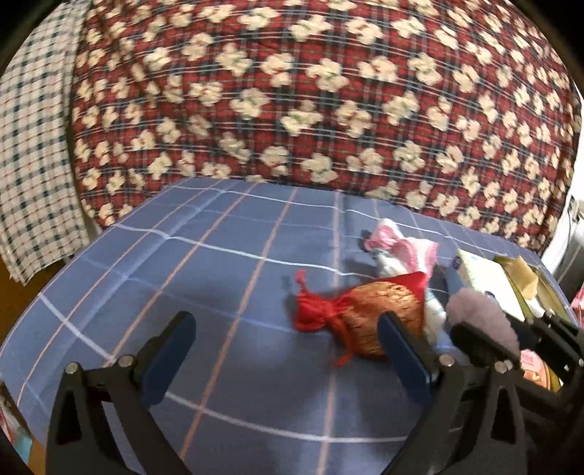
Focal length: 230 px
more remote of point (280,304) and the blue checked bed sheet @ (219,263): The blue checked bed sheet @ (219,263).
which nearer point (464,196) or point (418,89): Point (418,89).
depth reading for point (245,112): 39 cm.
lens-to-point (338,128) distance: 38 cm.
point (226,110) camera depth: 39 cm.
real distance the blue checked bed sheet @ (219,263) to point (292,159): 29 cm.
